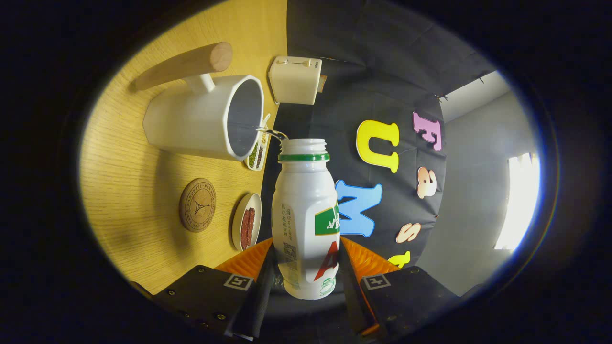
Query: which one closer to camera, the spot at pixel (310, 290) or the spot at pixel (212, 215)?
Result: The spot at pixel (310, 290).
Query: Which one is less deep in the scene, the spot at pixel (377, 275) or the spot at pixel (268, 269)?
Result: The spot at pixel (377, 275).
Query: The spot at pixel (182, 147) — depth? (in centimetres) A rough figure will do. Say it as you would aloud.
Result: Nine centimetres.
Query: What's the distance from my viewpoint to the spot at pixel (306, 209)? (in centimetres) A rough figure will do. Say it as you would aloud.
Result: Ten centimetres.
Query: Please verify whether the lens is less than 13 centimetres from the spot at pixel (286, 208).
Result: Yes.
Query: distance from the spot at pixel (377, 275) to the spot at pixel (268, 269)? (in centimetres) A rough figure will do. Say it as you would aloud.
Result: Seven centimetres.
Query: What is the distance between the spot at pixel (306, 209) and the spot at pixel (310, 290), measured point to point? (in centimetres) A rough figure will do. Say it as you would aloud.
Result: Ten centimetres.
